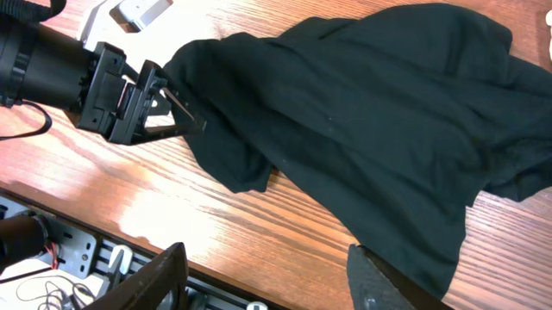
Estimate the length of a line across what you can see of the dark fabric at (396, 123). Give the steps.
Physical size: about 39.4 cm
Edges: (229, 36), (532, 193)
Size in pixels = sqrt((532 - 229)^2 + (193 - 36)^2) = 341 px
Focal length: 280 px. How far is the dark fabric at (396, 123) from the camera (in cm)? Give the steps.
Distance = focal length * physical size / size in pixels = 280 * 39.4 / 341 = 32.4 cm
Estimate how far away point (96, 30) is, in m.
0.39
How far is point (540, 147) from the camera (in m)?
0.30
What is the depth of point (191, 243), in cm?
39.3
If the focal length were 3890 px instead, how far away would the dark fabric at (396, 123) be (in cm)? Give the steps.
Distance = focal length * physical size / size in pixels = 3890 * 39.4 / 341 = 449.5 cm
